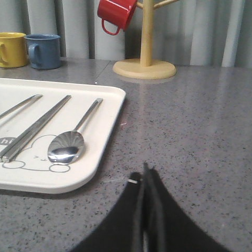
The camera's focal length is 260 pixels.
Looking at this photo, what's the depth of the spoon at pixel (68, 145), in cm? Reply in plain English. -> The spoon at pixel (68, 145) has a depth from the camera of 28.6 cm.
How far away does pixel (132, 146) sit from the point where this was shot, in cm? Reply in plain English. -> Pixel (132, 146) lies at roughly 30.6 cm from the camera.
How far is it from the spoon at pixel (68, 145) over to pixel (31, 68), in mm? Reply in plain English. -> The segment joining the spoon at pixel (68, 145) and pixel (31, 68) has a length of 372 mm.
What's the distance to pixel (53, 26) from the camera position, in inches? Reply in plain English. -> From the viewpoint of this photo, pixel (53, 26) is 27.0 in away.
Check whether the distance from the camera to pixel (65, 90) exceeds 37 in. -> no
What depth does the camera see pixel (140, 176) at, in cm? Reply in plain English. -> Looking through the camera, pixel (140, 176) is about 11.7 cm away.
